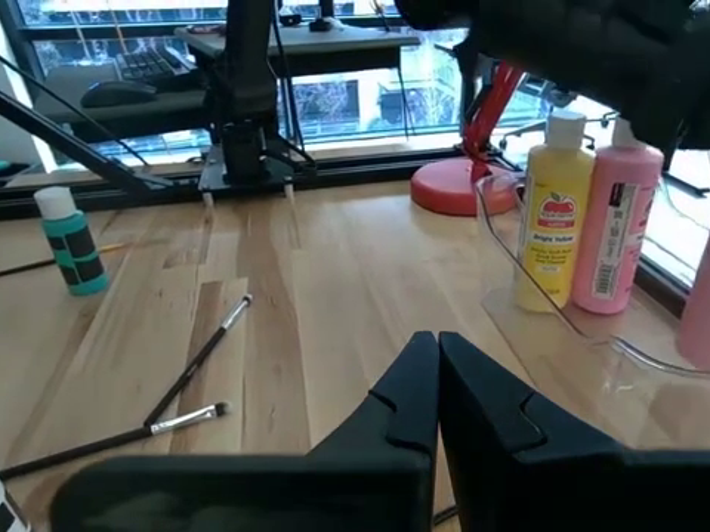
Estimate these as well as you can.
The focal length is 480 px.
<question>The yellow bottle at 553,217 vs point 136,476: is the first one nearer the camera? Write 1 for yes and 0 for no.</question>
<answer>0</answer>
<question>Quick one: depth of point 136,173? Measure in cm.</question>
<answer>68.6 cm</answer>
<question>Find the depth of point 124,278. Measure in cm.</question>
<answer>50.3 cm</answer>
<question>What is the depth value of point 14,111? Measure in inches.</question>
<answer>23.6 in</answer>
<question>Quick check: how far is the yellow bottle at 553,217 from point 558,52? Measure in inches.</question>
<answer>5.2 in</answer>
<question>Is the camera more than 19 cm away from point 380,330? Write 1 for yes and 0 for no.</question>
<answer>1</answer>
